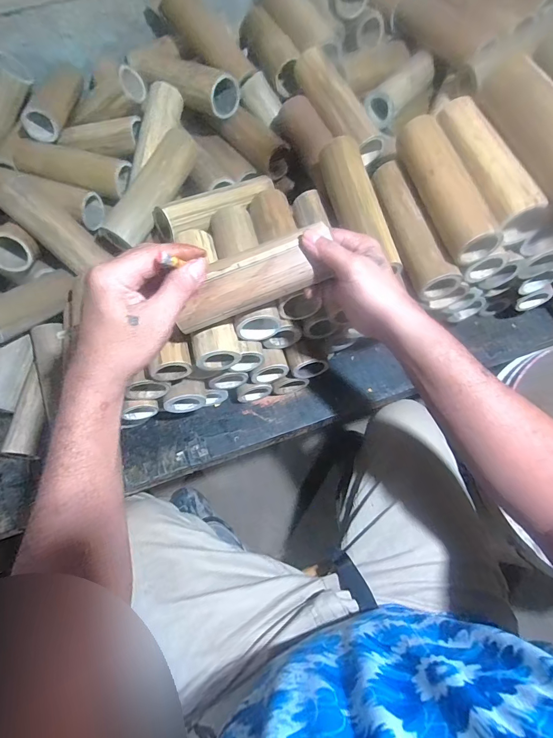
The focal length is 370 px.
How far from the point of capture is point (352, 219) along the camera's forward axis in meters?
0.421

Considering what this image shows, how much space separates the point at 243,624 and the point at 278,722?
258 millimetres

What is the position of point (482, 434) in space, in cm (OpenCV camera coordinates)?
(18.8, 6.0, 33.7)

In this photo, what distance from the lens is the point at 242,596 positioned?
49.0 cm

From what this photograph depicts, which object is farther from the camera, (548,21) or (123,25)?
(123,25)

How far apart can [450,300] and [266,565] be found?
459mm

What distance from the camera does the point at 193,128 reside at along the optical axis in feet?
2.081

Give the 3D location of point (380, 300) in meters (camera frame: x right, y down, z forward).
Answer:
(0.094, -0.062, 0.335)

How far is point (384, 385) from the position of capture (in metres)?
0.578

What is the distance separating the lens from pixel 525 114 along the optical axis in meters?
0.363

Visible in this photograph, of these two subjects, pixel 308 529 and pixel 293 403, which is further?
pixel 308 529

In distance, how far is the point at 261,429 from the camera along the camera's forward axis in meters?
0.560

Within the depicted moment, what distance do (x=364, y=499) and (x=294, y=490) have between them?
1.614 feet

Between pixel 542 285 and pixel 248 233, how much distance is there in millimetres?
425

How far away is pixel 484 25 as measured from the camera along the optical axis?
19.68 inches

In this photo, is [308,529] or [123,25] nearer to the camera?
[123,25]

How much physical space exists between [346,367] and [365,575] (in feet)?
0.976

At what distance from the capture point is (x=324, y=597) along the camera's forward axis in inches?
18.39

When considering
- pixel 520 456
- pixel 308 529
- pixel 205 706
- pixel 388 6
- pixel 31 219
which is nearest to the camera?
pixel 520 456

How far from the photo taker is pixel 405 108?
1.762ft

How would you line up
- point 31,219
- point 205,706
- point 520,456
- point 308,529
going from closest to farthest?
point 520,456 < point 205,706 < point 31,219 < point 308,529

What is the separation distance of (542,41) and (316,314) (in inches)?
15.82

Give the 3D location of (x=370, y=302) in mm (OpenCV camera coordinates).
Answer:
(87, -61, 341)
